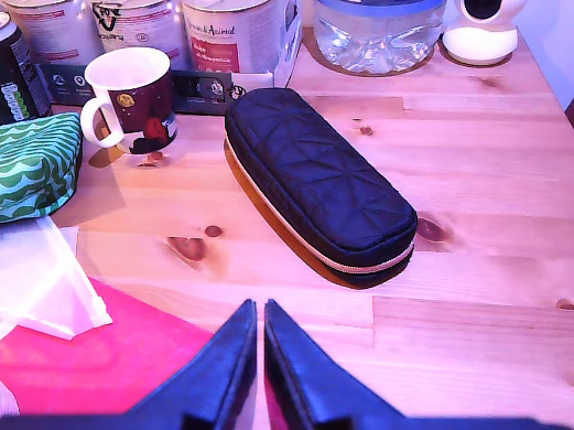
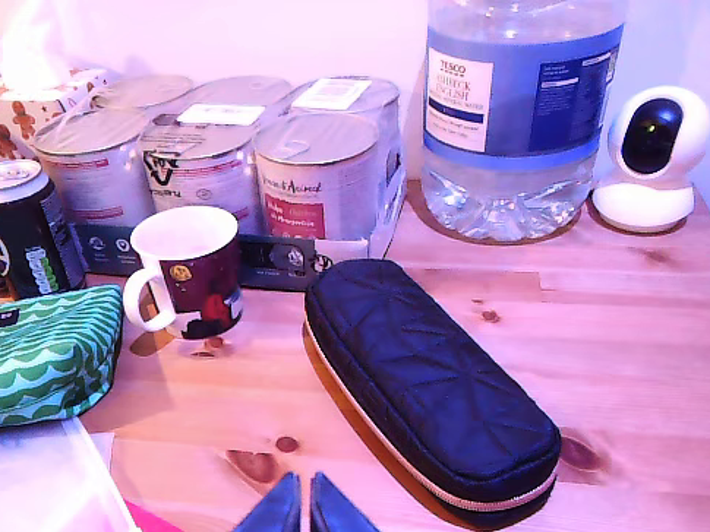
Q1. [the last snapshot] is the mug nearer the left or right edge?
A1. Left.

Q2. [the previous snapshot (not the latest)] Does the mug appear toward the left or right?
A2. Left.

